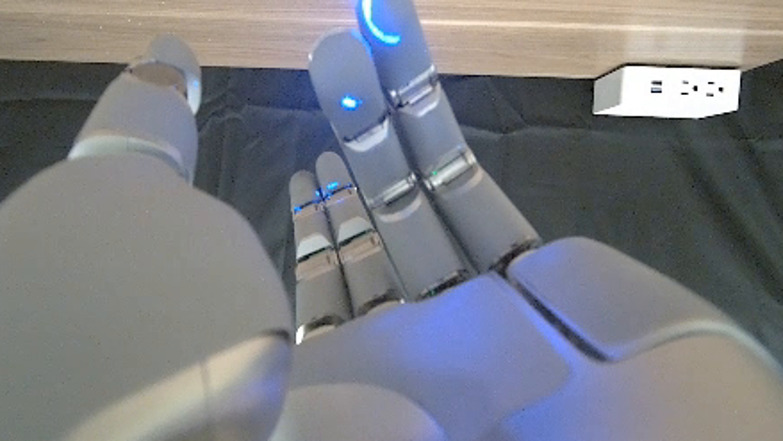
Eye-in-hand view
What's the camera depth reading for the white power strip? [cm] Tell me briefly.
The white power strip has a depth from the camera of 47.6cm.

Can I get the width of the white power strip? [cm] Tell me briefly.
A gripper closing on the white power strip needs an opening of about 5.7cm.

